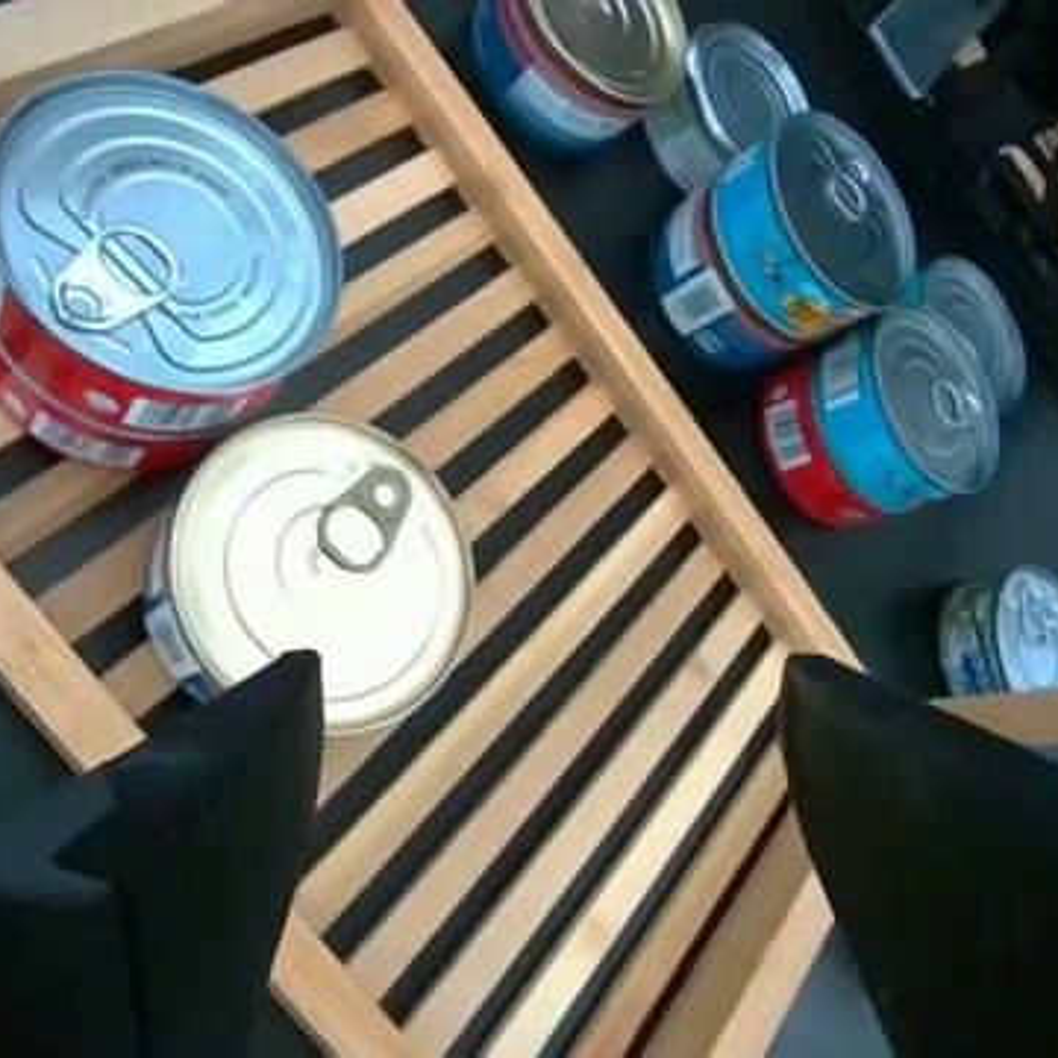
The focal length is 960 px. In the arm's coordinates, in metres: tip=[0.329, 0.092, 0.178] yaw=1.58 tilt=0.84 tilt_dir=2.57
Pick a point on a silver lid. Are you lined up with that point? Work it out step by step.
Silver lid: pixel (154, 265)
Spot straight below the gripper: (154, 790)
Offset right in the image ≈ -0.029 m
Offset up in the image ≈ 0.117 m
Image right, in the arm's axes = (cos(yaw), sin(yaw)) = (cos(1.58), sin(1.58)) = (-0.009, 1.000)
Image up, in the arm's axes = (-sin(yaw), cos(yaw)) = (-1.000, -0.009)
Move = offset right × image right + offset up × image up = -0.029 × (-0.009, 1.000) + 0.117 × (-1.000, -0.009) = (-0.117, -0.030) m
Target = tip + move = (0.329, 0.092) + (-0.117, -0.030) = (0.212, 0.062) m
Length of the move = √((-0.117)² + (-0.030)²) = 0.121 m
Lined up (within 0.02 m)? 0.121 ≥ 0.02, so no
